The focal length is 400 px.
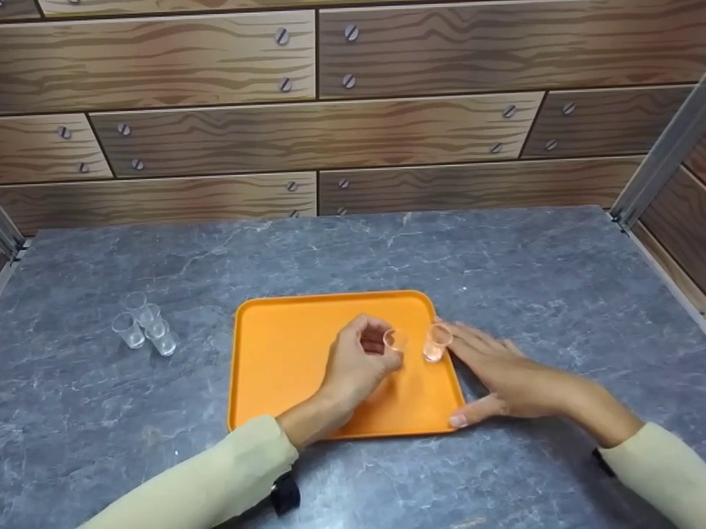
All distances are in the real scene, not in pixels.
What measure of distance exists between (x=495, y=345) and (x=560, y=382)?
10.1cm

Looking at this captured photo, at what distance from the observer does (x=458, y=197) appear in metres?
0.78

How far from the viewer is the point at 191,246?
2.309 feet

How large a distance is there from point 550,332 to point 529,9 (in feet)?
1.48

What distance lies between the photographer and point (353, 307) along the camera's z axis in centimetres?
62.8

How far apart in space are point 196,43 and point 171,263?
1.170 ft

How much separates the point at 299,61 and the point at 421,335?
0.43 m

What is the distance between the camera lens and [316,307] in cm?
62.1

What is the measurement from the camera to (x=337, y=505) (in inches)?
18.00

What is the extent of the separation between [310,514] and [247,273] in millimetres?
366

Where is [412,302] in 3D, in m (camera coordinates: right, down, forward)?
(0.089, 0.059, 0.638)

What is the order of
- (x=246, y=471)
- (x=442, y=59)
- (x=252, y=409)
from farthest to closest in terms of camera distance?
(x=442, y=59) → (x=252, y=409) → (x=246, y=471)

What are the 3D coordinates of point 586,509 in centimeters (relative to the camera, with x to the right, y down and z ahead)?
(25.4, 27.1, 48.5)

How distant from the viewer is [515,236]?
76.9cm

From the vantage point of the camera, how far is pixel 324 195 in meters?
0.74

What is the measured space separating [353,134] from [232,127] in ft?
0.64

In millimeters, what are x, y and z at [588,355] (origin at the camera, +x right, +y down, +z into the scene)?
(329, 129, 617)

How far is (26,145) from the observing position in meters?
0.58

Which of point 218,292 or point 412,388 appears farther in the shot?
point 218,292

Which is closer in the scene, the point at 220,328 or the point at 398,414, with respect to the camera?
the point at 398,414

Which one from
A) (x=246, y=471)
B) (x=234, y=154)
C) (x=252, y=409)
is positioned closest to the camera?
(x=246, y=471)

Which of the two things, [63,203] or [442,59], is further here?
[63,203]

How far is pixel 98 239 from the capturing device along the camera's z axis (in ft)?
2.30
